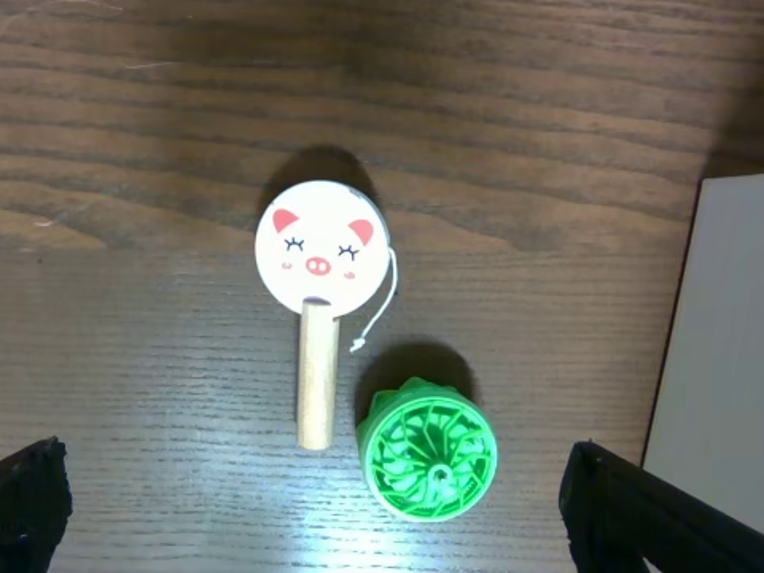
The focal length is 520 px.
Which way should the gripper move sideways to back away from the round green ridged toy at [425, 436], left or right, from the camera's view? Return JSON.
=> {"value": "left"}
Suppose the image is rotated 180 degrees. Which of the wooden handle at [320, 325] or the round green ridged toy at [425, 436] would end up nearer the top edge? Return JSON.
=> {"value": "the round green ridged toy"}
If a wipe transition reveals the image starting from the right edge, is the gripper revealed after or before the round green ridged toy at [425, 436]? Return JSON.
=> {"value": "after"}
